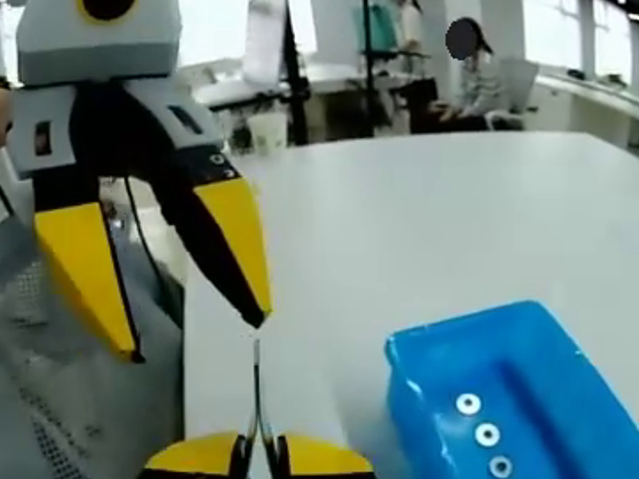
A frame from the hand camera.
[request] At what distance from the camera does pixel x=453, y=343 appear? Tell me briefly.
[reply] 22.4 centimeters, roughly.
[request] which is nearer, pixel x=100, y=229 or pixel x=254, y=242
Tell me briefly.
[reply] Pixel x=100, y=229.
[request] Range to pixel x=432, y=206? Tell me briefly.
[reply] Approximately 48.4 centimeters.
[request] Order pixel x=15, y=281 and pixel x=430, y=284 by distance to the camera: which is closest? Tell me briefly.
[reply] Should be pixel x=15, y=281.
